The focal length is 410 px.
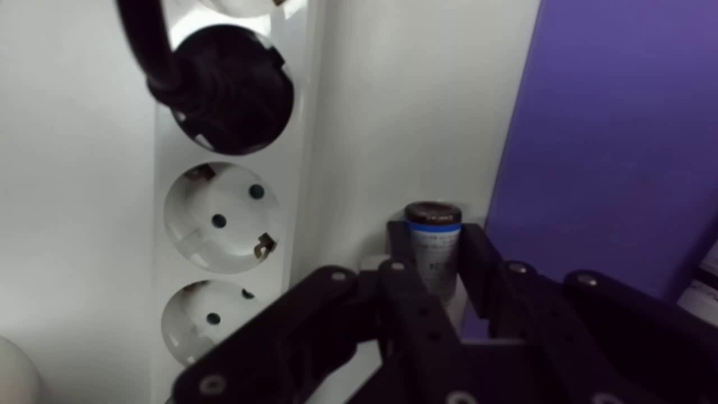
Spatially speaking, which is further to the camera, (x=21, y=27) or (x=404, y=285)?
(x=21, y=27)

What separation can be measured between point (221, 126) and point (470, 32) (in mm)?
105

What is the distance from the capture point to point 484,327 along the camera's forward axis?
0.197m

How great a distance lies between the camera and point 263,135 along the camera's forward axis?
129mm

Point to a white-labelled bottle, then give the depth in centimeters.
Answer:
(435,253), 16.3 centimeters

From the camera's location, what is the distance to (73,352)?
0.195 meters

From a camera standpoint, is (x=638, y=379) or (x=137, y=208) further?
(x=137, y=208)

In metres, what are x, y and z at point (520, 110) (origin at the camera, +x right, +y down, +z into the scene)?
(0.066, -0.039, 0.171)

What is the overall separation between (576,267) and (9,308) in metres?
0.261

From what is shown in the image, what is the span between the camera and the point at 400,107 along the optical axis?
0.557ft

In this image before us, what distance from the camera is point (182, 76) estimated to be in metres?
0.086

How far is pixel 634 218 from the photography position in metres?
0.184

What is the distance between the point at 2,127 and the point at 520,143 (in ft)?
0.702

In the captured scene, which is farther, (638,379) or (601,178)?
(601,178)

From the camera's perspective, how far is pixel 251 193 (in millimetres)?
155

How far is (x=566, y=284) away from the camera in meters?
0.121

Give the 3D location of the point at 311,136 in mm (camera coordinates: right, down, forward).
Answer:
(-19, -26, 159)
